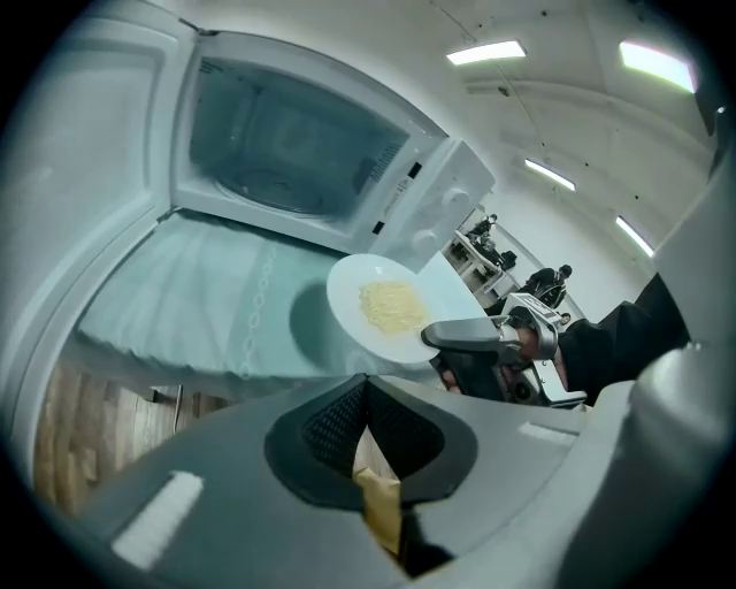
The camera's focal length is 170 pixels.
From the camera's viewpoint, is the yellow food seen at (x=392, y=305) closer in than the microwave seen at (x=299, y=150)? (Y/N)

Y.

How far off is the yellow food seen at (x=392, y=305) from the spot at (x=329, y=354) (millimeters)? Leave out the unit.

92

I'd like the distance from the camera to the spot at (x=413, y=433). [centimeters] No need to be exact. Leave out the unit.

6

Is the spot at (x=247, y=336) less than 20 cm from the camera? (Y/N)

Y.

